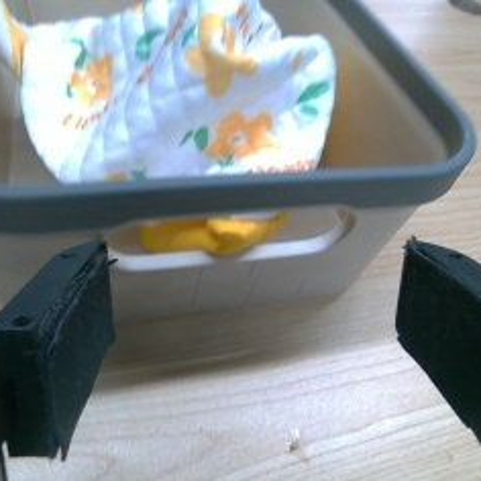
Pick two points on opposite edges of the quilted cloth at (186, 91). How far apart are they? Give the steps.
Actual span: about 12.8 cm
Edge pixels: (21, 91), (333, 91)
Span in the image = 333 - 21 = 312 px
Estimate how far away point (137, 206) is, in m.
0.12
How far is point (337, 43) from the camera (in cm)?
23.9
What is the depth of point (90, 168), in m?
0.16
